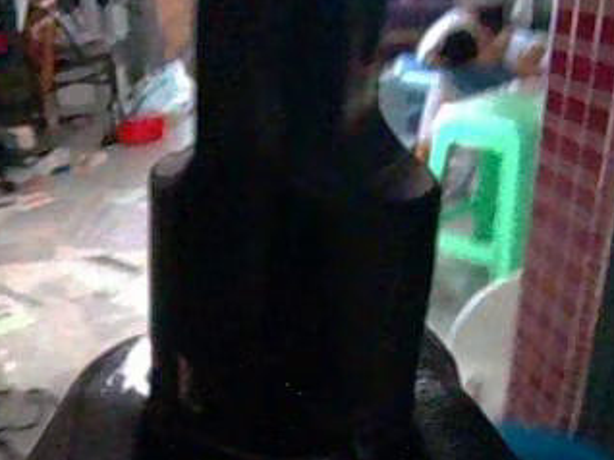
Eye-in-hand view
Prompt: Is the separation between pixel [568, 265] and the camera under 2000mm? Write 1 for yes and 0 for no.
Response: 1

Prompt: Estimate how far from the lens pixel [441, 372] is.
Response: approx. 77mm

Prompt: Does pixel [178, 383] sit beyond the 30mm mark from the camera? Write 1 for yes and 0 for no.
Response: 1

Prompt: How much distance separates the camera from pixel [280, 424]?
Response: approx. 63mm

Prompt: How far is pixel [223, 457] from where the picture was taken?
Response: approx. 64mm

